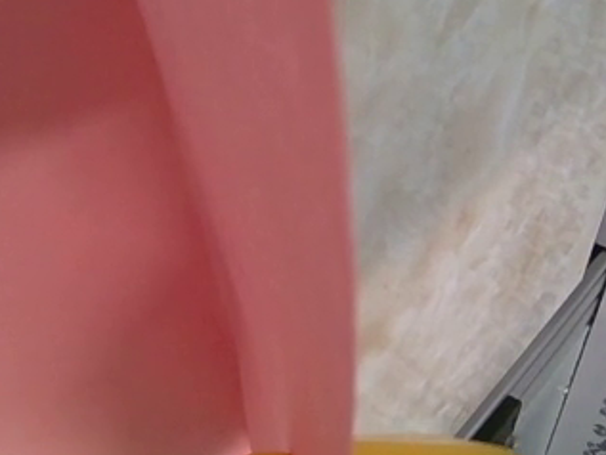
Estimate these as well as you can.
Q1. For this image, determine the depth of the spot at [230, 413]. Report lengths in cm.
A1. 17.1

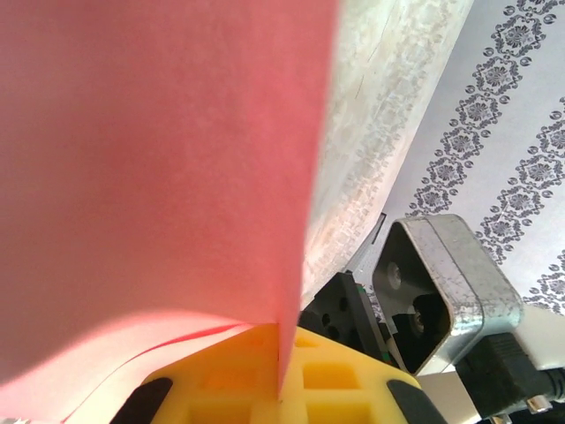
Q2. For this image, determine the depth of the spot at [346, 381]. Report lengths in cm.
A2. 7.1

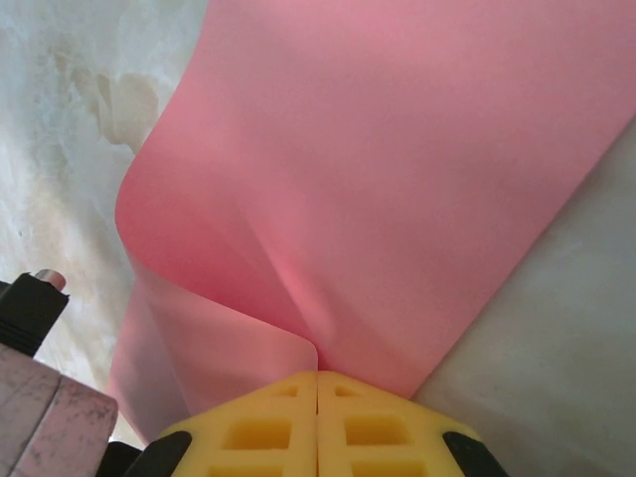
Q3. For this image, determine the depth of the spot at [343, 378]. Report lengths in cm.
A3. 8.5

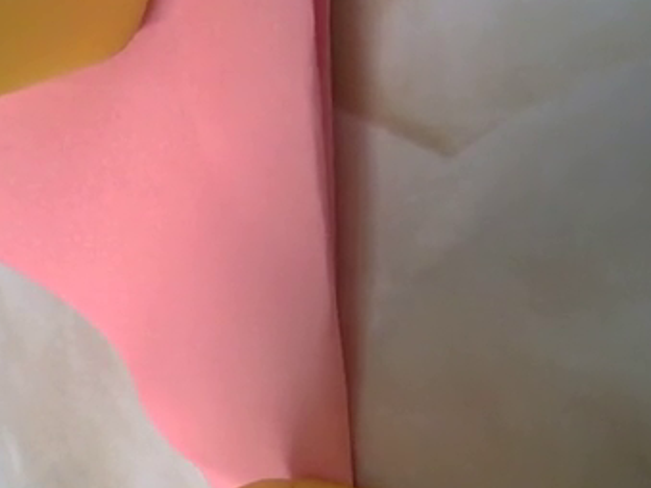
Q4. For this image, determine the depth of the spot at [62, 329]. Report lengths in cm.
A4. 11.8

